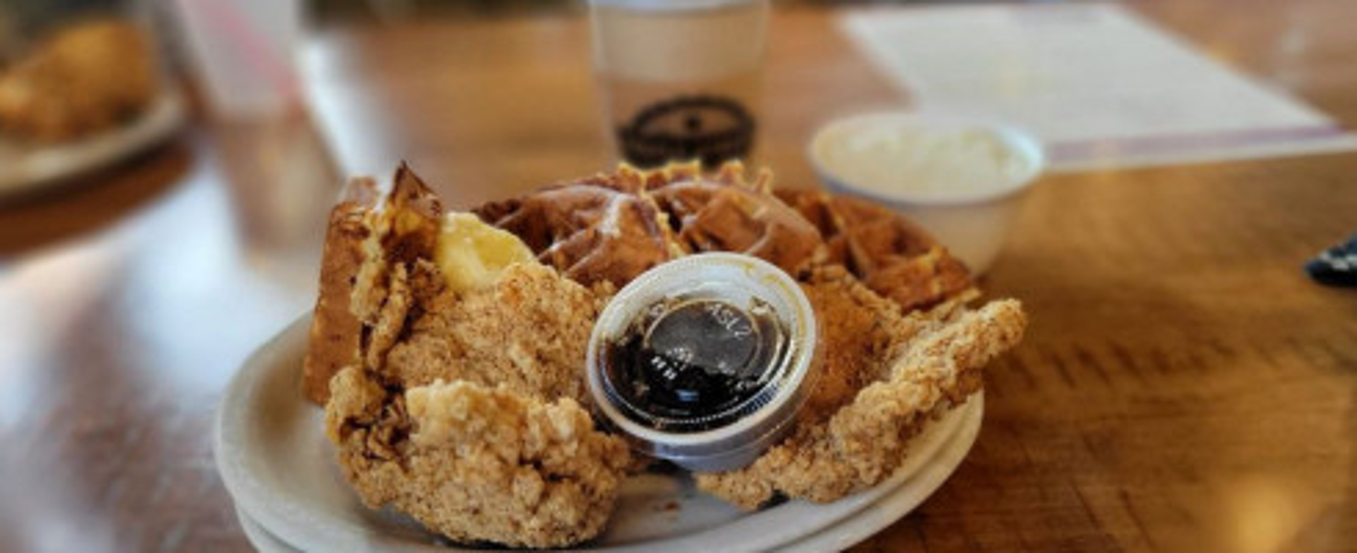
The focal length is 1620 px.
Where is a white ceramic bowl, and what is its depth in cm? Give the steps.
Pixel: (935, 172)
Edge pixels: (811, 142), (1021, 197)
Span in pixels = sqrt((1021 - 811)^2 + (197 - 142)^2) = 217 px
Actual span ≈ 8.1 cm
Distance from the camera = focal length * actual span / span in pixels = 1620 * 8.1 / 217 = 60.5 cm
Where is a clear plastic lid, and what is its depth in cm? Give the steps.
Pixel: (703, 360)
Edge pixels: (598, 407), (811, 311)
Span in pixels = sqrt((811 - 598)^2 + (407 - 311)^2) = 234 px
Actual span ≈ 6.5 cm
Distance from the camera = focal length * actual span / span in pixels = 1620 * 6.5 / 234 = 45.0 cm
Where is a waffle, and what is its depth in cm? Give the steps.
Pixel: (728, 219)
Edge pixels: (479, 208), (965, 269)
Span in pixels = sqrt((965 - 479)^2 + (269 - 208)^2) = 490 px
Actual span ≈ 15.7 cm
Distance from the camera = focal length * actual span / span in pixels = 1620 * 15.7 / 490 = 51.9 cm
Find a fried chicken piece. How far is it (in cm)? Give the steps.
Pixel: (877, 405)
Edge pixels: (736, 504), (1015, 302)
Span in pixels = sqrt((1015 - 736)^2 + (504 - 302)^2) = 344 px
Actual span ≈ 9.4 cm
Distance from the camera = focal length * actual span / span in pixels = 1620 * 9.4 / 344 = 44.3 cm
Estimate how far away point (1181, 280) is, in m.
0.595
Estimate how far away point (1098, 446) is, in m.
0.503
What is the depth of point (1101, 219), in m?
0.650
